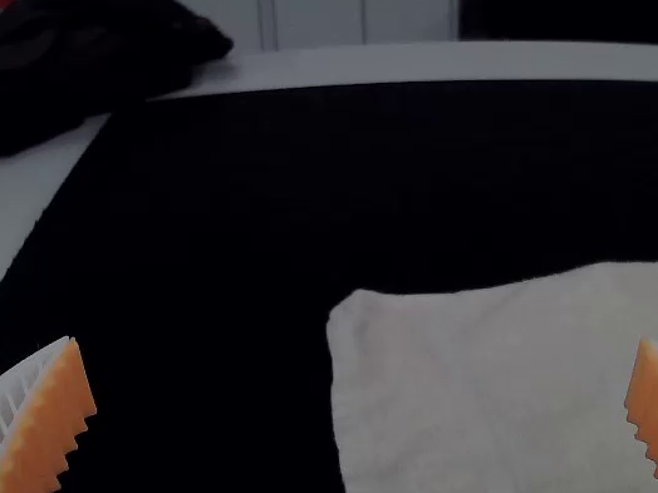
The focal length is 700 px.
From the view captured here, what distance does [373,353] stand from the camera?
1.176 feet

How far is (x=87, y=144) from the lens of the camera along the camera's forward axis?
61.2cm

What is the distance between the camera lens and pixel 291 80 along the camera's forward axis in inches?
27.85

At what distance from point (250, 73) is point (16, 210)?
0.320 meters

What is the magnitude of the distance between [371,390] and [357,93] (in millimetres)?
389

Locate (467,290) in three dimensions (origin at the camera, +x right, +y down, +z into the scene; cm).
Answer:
(8.0, 2.6, 39.6)

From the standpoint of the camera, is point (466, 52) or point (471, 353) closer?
point (471, 353)

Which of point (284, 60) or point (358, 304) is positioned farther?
point (284, 60)

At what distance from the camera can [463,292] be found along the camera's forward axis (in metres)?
0.394

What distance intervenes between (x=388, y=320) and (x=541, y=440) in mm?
116

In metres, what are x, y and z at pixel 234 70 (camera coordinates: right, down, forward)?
(-0.108, -0.196, 0.748)

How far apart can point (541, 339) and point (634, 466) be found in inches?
3.92

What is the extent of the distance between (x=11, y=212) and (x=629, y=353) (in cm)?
47.1

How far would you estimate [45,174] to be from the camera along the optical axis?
0.568m

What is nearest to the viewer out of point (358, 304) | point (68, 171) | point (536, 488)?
point (536, 488)

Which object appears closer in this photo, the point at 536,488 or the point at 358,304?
the point at 536,488

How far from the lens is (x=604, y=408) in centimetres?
30.9

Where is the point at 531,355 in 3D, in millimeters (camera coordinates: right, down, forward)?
(105, 57, 346)

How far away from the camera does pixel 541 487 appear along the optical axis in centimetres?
27.4

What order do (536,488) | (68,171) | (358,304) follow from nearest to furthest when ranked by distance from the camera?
(536,488)
(358,304)
(68,171)

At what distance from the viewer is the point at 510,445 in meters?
0.295

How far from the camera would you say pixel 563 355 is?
0.343m

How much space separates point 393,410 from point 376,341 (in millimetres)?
52
